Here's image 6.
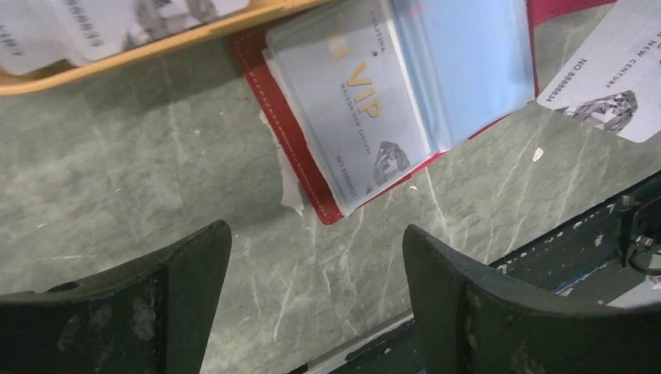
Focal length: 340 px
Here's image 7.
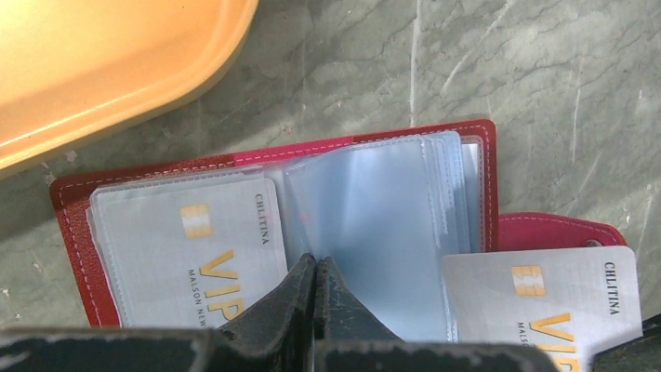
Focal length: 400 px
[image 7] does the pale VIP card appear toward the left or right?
Left

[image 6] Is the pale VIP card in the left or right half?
Right

